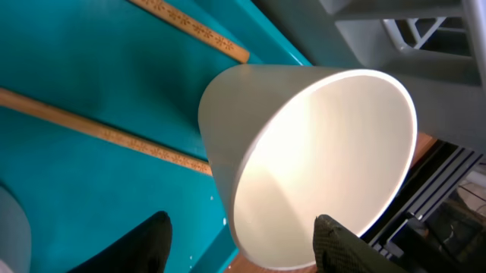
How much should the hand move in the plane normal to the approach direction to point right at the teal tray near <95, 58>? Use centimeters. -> Move 6.8 cm to the left and 5.6 cm up.
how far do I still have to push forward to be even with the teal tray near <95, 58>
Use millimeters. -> About 46 mm.
